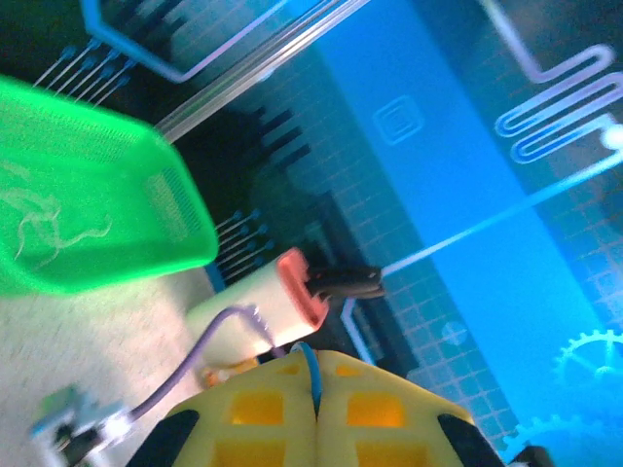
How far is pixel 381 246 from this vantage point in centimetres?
72.8

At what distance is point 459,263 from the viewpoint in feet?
2.237

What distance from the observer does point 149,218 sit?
2.249ft

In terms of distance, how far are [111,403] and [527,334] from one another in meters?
0.646

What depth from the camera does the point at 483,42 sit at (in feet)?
2.177

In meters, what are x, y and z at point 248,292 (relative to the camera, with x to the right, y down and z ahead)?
(-0.100, 0.095, 0.606)

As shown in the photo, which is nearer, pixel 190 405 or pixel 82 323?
pixel 190 405

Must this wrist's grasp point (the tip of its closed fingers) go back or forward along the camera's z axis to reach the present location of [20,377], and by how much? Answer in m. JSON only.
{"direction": "forward", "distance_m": 0.298}

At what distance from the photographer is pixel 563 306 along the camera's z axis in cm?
62.9

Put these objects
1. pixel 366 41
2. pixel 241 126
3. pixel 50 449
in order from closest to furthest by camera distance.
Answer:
1. pixel 50 449
2. pixel 366 41
3. pixel 241 126

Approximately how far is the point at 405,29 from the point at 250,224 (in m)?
0.489

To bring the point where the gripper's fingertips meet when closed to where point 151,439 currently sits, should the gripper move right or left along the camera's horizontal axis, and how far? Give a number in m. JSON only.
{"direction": "left", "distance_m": 0.025}

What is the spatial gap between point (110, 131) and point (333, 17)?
1.535 feet

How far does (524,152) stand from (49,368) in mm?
754

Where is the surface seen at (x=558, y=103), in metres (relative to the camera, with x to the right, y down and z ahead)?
(0.413, -0.216, 0.626)

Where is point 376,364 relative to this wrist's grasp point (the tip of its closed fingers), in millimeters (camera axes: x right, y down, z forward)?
(124, 220, 637)

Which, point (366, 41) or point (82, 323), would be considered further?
point (366, 41)

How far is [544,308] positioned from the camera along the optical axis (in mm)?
638

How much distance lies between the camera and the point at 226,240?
2.738ft

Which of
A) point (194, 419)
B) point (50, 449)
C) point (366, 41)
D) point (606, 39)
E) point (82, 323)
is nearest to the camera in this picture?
point (194, 419)

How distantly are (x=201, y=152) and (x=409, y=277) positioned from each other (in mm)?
527

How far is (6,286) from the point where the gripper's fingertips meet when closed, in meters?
0.423

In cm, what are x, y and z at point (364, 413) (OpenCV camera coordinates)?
(1.0, 3.4, 7.2)

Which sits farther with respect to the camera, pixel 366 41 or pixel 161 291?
pixel 366 41

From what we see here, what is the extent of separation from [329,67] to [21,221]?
58.5 centimetres

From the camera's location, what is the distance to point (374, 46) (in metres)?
0.727

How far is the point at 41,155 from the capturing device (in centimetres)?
53.2
